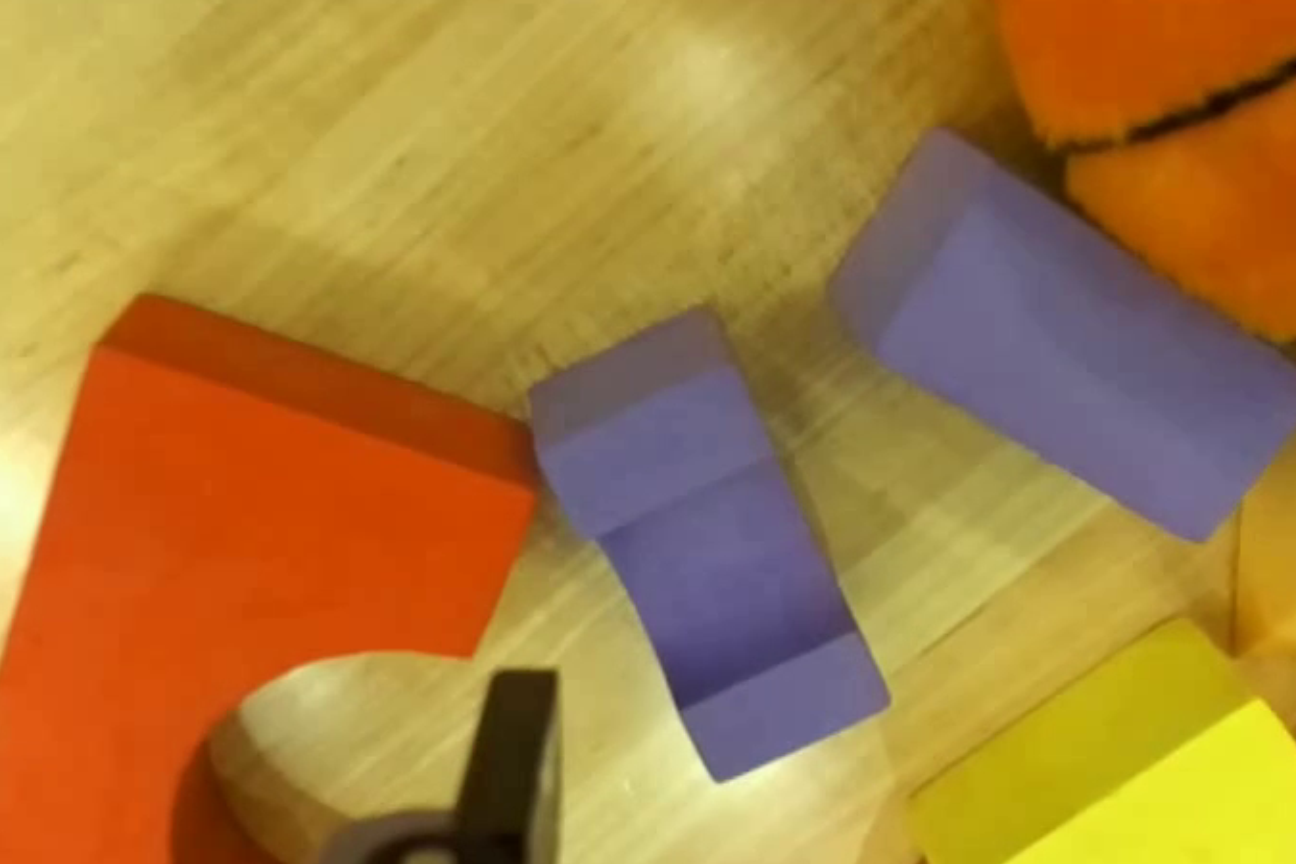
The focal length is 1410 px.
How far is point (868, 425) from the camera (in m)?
0.278
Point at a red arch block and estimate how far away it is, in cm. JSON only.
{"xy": [131, 594], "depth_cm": 23.6}
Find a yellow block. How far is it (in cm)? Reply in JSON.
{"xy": [1187, 861], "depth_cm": 28.7}
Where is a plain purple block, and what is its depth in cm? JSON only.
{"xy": [1062, 333], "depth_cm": 23.3}
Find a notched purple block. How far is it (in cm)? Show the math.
Position in the image: (726, 575)
Edge pixels: (607, 350), (794, 750)
Apparent size = √((794 - 607)² + (750 - 350)²) = 442 px
Actual size ≈ 8.1 cm
Depth = focal length × actual size / apparent size = 1410 × 8.1 / 442 = 25.8 cm
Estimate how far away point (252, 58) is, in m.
0.240
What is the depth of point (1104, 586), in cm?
29.8
